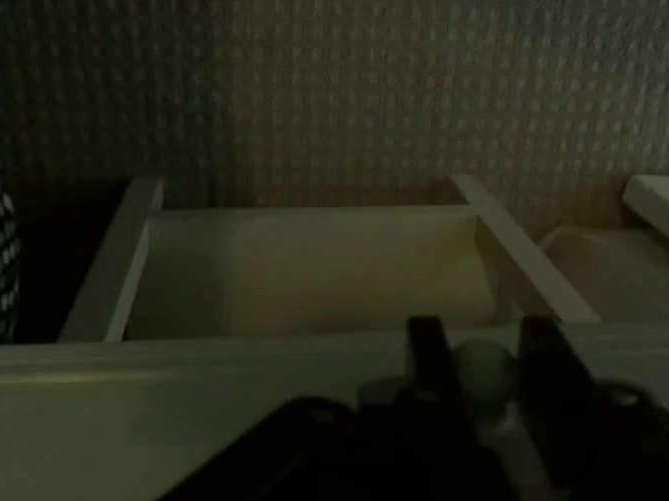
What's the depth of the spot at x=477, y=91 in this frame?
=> 0.729 m
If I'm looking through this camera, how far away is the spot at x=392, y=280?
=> 0.682 m
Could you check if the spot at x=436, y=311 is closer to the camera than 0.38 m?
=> nope
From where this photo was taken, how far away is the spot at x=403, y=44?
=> 0.705 m
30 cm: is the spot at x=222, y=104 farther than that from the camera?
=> yep
